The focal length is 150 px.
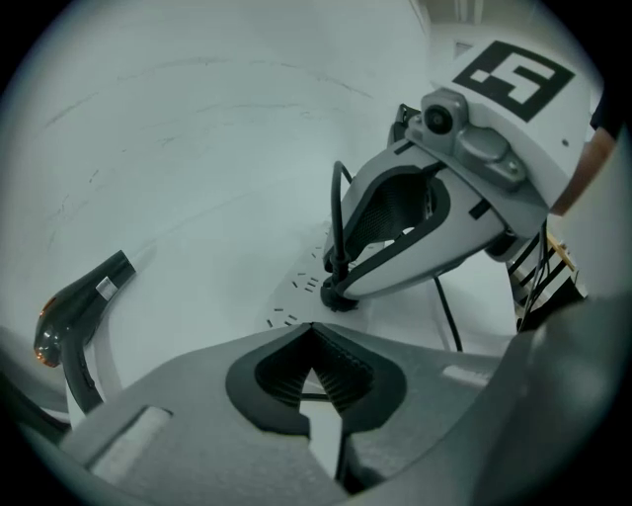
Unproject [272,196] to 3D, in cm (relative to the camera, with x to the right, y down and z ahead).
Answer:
(-9.9, -13.0, 32.9)

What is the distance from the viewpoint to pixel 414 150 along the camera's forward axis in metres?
0.08

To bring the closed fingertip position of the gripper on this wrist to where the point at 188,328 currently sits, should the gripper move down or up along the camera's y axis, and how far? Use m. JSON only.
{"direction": "down", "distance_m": 0.031}

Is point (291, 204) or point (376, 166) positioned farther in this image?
point (291, 204)

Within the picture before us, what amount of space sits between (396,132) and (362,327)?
1.20 m

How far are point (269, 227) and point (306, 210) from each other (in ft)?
0.28

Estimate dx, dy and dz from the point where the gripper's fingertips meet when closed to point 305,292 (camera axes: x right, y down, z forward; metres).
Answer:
(-0.016, -0.016, 0.026)

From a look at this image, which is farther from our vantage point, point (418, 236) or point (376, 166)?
point (376, 166)

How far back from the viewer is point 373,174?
94mm

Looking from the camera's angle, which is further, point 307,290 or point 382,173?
point 307,290

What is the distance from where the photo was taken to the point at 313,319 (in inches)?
4.59

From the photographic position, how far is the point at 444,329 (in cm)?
12.4

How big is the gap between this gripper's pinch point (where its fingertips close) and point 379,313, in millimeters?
69

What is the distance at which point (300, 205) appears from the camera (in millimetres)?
300

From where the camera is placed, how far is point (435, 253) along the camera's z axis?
6.3cm

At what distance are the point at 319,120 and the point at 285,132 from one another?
0.468 ft

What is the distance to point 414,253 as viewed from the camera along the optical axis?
7.0 centimetres

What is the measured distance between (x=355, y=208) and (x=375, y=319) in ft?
0.37

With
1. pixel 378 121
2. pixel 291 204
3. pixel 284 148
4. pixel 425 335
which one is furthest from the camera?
pixel 378 121

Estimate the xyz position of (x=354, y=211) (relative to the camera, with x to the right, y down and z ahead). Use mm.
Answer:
(27, -28, 99)

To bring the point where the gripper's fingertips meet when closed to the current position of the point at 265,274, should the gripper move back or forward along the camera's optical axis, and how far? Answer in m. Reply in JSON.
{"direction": "forward", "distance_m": 0.070}

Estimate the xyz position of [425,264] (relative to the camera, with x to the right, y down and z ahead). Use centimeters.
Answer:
(5.6, 0.6, 6.5)

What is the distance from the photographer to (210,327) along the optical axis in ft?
0.42

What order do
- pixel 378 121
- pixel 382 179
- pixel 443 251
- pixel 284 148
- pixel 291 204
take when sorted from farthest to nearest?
pixel 378 121
pixel 284 148
pixel 291 204
pixel 382 179
pixel 443 251

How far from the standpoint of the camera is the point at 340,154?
540 mm

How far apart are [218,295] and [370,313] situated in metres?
0.17

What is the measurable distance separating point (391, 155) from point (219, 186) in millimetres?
342
